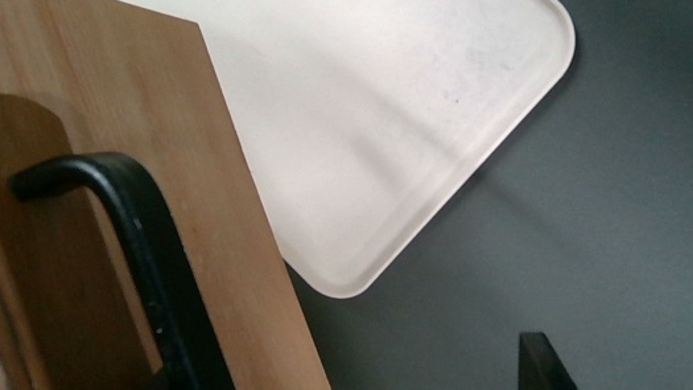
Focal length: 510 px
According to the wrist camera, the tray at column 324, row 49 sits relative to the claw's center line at 4 inches up.
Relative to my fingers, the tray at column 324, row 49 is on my left.
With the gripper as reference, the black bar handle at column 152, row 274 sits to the left.
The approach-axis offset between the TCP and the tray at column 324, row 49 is 9 inches.
